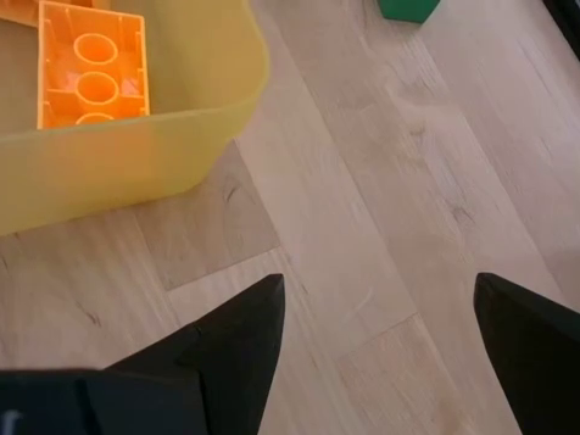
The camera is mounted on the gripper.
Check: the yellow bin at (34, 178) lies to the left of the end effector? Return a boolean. true
